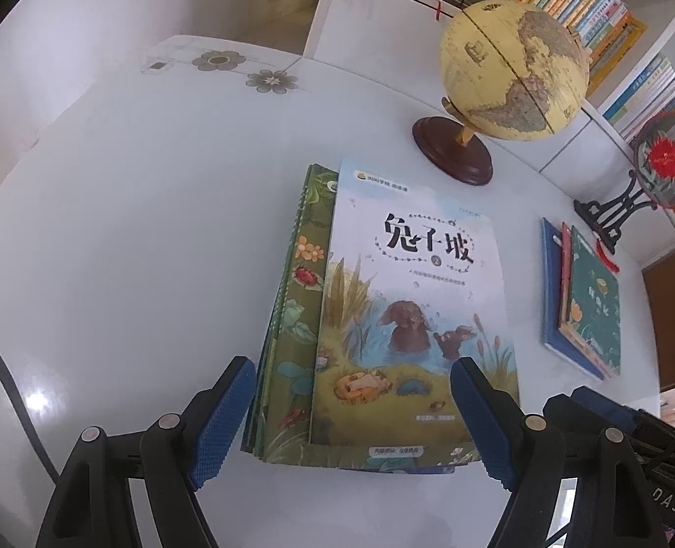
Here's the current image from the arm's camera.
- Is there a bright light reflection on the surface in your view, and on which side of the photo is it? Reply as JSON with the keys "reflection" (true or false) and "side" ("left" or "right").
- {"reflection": true, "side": "left"}
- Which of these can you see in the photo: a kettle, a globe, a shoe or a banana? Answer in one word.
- Globe
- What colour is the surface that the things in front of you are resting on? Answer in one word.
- White
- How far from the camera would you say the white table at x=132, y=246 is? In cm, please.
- 21.7 cm
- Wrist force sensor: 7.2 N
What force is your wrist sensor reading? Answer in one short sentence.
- My wrist force sensor reads 7.2 N.
